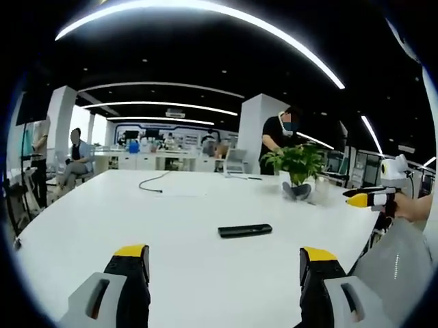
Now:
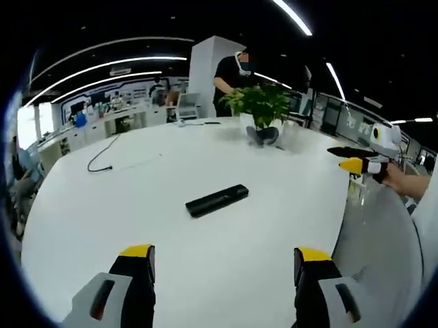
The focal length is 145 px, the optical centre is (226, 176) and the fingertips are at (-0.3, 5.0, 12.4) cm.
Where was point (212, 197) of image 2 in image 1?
[242, 228]
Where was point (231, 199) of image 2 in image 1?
[257, 232]
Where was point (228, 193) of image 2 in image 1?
[255, 228]
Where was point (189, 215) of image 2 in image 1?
[219, 236]
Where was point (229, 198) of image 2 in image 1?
[255, 231]
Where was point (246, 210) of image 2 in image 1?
[268, 243]
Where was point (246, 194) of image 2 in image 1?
[269, 231]
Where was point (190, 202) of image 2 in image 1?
[222, 227]
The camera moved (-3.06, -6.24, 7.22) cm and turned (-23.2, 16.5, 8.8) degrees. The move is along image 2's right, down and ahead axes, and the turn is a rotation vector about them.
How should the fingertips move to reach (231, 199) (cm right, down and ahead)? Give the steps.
Same point in image 1: (257, 232)
Lens distortion: too large to triangulate
Estimated depth ~ 32.1 cm
Right of the camera = (x - centre x) * depth / focal length = (231 - 226) * 32.1 / 145 = 1.1 cm
Down from the camera = (y - centre y) * depth / focal length = (199 - 176) * 32.1 / 145 = 5.1 cm
From the fingertips = (right, down, depth) - fingertips = (1.1, 5.1, 32.1) - (-0.3, 5.0, 12.4) = (1.4, 0.1, 19.7) cm
Between the fingers? no
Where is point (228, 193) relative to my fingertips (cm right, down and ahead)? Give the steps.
Same point in image 1: (255, 228)
Lens distortion: too large to triangulate
Estimated depth ~ 33.0 cm
Right of the camera ~ 0.3 cm
Down from the camera ~ 3.8 cm
From the fingertips = (right, down, depth) - fingertips = (0.3, 3.8, 33.0) - (-0.3, 5.0, 12.4) = (0.6, -1.2, 20.6) cm
Between the fingers? no
